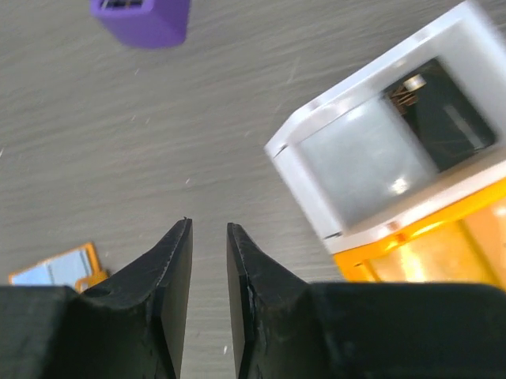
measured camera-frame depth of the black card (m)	0.290
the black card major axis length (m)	0.088
